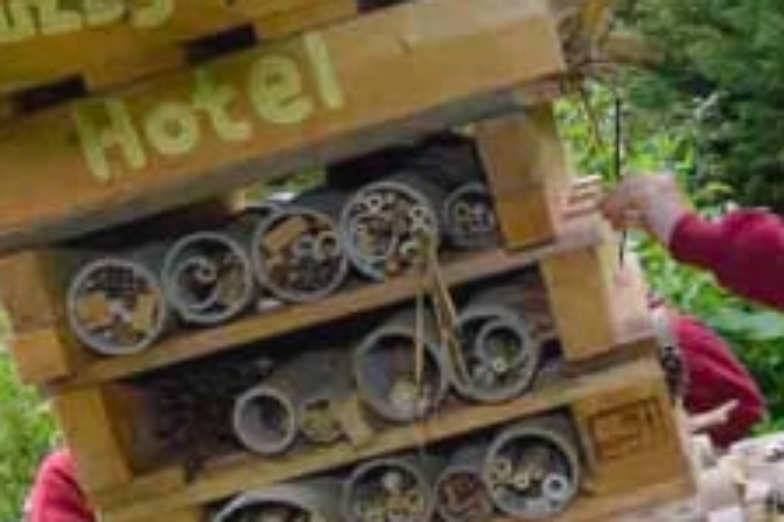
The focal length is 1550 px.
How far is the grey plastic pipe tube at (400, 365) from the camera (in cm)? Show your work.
Edges: (405, 310), (405, 423)
Physical size ≈ 16.6 cm
Size in pixels = 423 - 310 = 113 px
Distance from the camera = focal length × physical size / size in pixels = 1550 × 16.6 / 113 = 227.7 cm
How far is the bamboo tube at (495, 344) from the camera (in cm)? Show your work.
Edges: (500, 285), (500, 401)
Physical size ≈ 17.2 cm
Size in pixels = 401 - 285 = 116 px
Distance from the camera = focal length × physical size / size in pixels = 1550 × 17.2 / 116 = 229.8 cm
